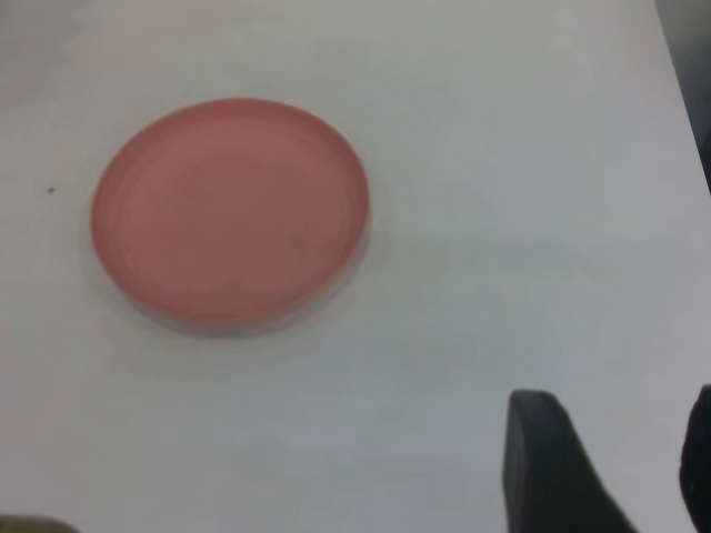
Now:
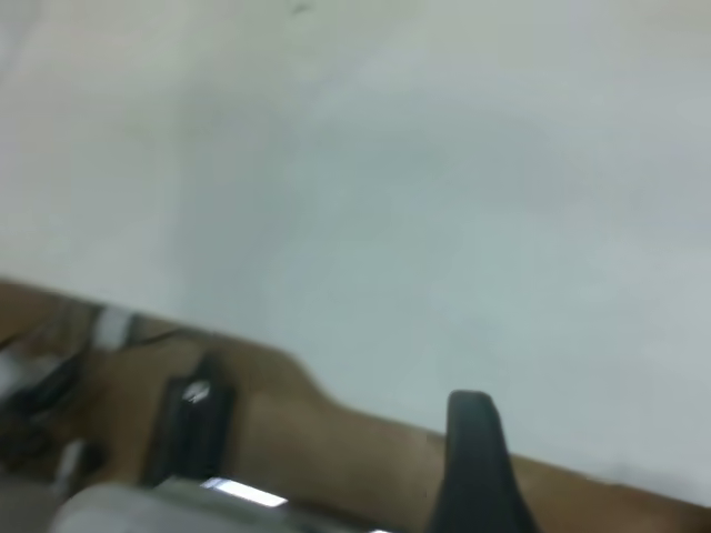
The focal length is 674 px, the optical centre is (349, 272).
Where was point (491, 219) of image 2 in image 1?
[266, 346]
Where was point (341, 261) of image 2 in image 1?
[120, 406]
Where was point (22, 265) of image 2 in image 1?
out of view
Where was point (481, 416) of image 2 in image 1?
on the gripper
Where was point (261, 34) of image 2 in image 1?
[30, 205]
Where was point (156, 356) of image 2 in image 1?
out of view
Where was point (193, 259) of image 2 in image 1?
out of view
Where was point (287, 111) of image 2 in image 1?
[58, 270]
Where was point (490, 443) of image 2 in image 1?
on the gripper
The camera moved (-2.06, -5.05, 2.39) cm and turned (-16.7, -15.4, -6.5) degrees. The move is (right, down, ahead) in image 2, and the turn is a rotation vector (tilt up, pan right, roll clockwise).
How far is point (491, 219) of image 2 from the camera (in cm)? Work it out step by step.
Same point in image 1: (266, 346)
Lens distortion: small
With the camera's turn undone = (266, 346) rotated by (16.7, 15.4, 6.5) degrees = (453, 147)
Parallax in y = 147 - 219 = -72 px
Pixels from centre = 147 - 272 = -125 px
Depth = (focal length * move down - pixels from centre * move ahead) / parallax = (674 * (-5.05) - (-125) * 2.39) / (-72) = (-3403.7 - (-298.75)) / (-72) = -3104.95 / (-72) = 43.1 cm
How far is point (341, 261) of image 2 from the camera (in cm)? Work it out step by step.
Same point in image 1: (120, 406)
Lens distortion: small
With the camera's turn undone = (120, 406) rotated by (16.7, 15.4, 6.5) degrees = (310, 190)
Parallax in y = 190 - 261 = -71 px
Pixels from centre = 190 - 272 = -82 px
Depth = (focal length * move down - pixels from centre * move ahead) / parallax = (674 * (-5.05) - (-82) * 2.39) / (-71) = (-3403.7 - (-195.98)) / (-71) = -3207.72 / (-71) = 45.2 cm
